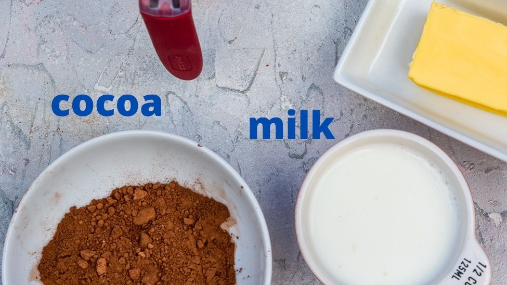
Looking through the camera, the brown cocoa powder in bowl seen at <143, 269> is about 58 centimetres away.
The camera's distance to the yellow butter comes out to 59 centimetres.
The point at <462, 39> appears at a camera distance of 59 centimetres.
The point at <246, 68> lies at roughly 62 centimetres from the camera.
